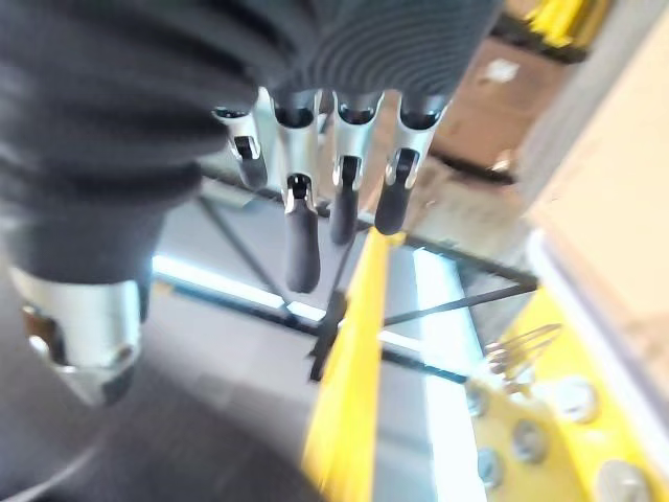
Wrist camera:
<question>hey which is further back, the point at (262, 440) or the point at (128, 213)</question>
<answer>the point at (262, 440)</answer>
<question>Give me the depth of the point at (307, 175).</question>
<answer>13.9 cm</answer>
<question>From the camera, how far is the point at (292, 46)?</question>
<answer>6.2 cm</answer>
